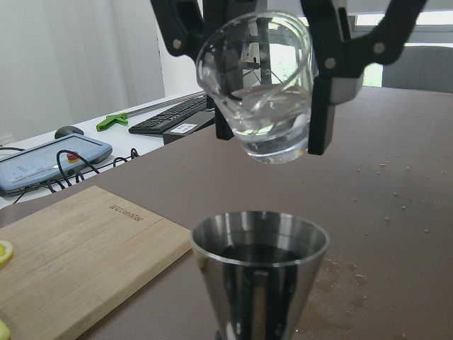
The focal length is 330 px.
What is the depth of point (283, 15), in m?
0.133
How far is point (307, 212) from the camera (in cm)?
48.8
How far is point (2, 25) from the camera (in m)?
2.077
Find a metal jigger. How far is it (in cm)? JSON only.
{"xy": [236, 242], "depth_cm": 13.3}
